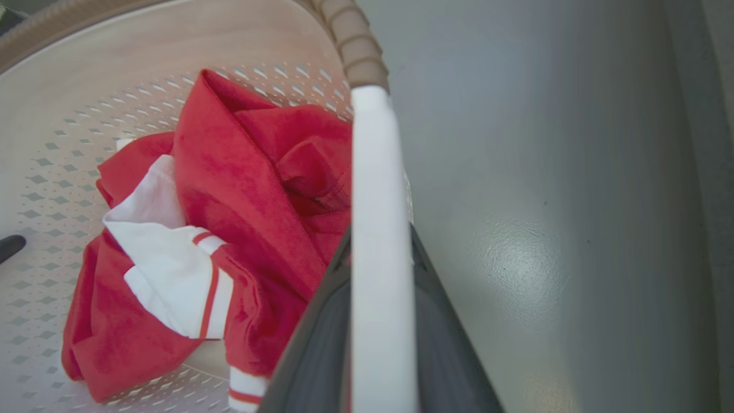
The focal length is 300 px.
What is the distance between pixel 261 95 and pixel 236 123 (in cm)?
3.1

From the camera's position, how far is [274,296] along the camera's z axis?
5.28 inches

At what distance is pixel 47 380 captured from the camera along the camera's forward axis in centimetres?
18.7

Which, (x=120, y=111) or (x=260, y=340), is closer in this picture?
(x=260, y=340)

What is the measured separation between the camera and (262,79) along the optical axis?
0.168 meters

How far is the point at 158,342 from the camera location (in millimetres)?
189

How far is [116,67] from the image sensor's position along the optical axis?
6.32 inches

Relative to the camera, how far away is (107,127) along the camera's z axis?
0.209m

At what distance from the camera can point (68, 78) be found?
0.162 m

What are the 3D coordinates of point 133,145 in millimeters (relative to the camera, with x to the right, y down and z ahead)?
(-176, -46, 216)

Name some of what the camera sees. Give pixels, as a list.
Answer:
- white bar [374, 199]

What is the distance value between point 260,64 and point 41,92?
14.0 centimetres

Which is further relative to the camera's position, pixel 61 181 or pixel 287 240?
pixel 61 181

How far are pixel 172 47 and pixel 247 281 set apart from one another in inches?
5.04

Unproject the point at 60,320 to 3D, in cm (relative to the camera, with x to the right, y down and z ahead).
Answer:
(-22.9, 8.5, 20.9)

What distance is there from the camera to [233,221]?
15.3 centimetres

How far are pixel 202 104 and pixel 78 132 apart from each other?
0.421ft
